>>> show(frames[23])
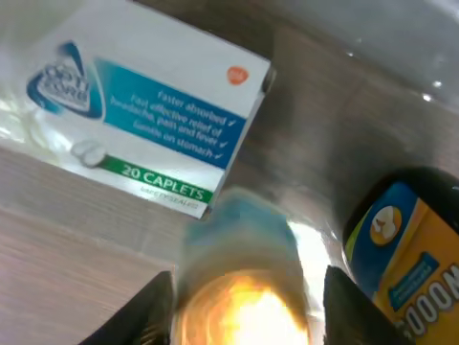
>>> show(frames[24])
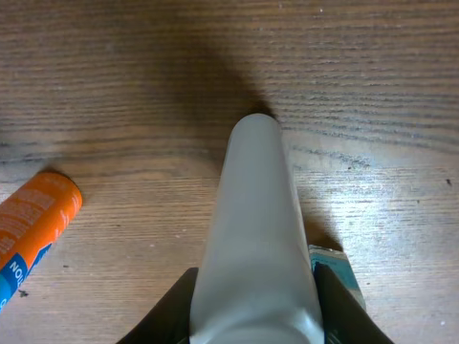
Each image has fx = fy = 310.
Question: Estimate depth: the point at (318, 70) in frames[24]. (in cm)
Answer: Approximately 13.3 cm.

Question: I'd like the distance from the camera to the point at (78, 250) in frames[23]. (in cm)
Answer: Approximately 14.3 cm.

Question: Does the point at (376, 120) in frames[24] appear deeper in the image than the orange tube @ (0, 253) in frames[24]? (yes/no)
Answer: Yes.

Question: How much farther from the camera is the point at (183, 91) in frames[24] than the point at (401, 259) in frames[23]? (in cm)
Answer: 5.1 cm.

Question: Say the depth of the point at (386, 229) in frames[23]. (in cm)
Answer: Approximately 10.1 cm.

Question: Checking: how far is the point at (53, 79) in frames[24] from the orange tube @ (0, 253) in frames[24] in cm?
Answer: Approximately 7.5 cm.

